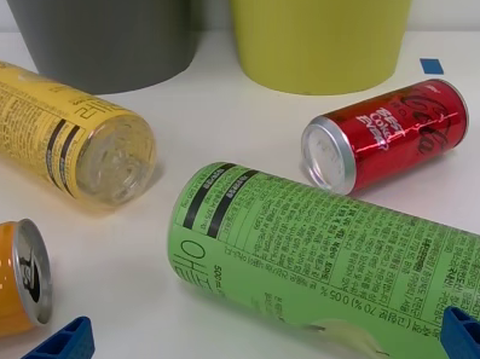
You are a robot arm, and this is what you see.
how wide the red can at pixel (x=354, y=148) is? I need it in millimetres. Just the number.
48
